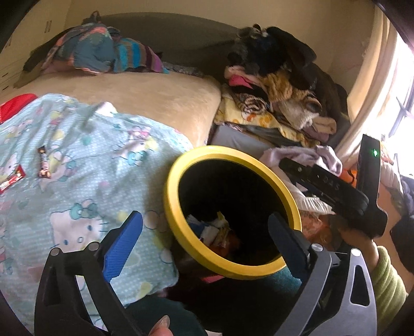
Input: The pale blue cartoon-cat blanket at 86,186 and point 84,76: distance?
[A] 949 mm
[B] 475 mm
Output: A
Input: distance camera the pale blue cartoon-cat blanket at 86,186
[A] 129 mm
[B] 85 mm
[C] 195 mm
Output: C
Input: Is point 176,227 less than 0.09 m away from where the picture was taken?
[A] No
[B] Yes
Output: A
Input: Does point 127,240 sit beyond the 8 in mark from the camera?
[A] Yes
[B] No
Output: B
